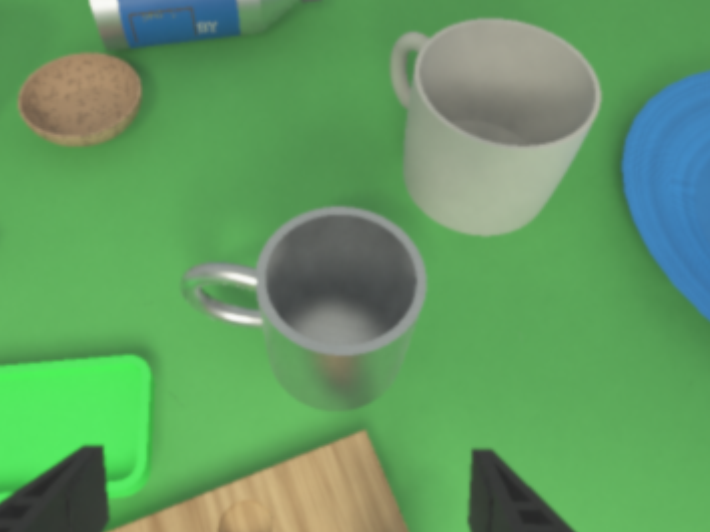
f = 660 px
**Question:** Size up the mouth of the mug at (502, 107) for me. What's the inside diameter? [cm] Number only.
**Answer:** 9

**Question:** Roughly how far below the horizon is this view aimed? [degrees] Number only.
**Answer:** 59

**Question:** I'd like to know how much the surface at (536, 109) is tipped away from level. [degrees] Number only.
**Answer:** 87

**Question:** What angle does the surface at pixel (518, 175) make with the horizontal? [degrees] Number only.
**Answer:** 89

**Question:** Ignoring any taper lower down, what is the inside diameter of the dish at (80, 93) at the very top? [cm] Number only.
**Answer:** 7

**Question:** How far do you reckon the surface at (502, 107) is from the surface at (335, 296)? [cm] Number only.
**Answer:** 17

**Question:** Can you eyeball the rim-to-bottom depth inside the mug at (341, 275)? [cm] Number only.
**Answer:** 7

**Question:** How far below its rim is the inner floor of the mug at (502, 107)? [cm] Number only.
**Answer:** 7

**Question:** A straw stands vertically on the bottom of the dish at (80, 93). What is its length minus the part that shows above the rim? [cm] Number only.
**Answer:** 2

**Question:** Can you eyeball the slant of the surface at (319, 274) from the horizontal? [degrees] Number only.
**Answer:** 89

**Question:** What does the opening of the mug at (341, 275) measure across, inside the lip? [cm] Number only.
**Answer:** 6

